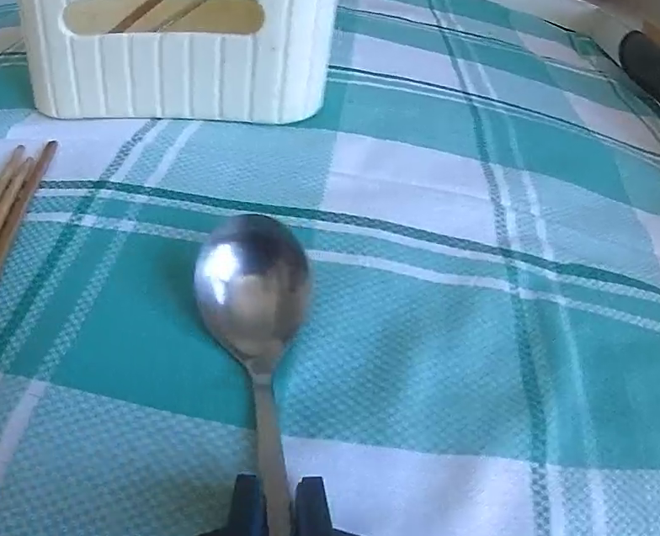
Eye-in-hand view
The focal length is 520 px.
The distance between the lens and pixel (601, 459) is 14.3 centimetres.
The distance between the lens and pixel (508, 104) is 33.6 centimetres.
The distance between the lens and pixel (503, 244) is 21.4 centimetres.
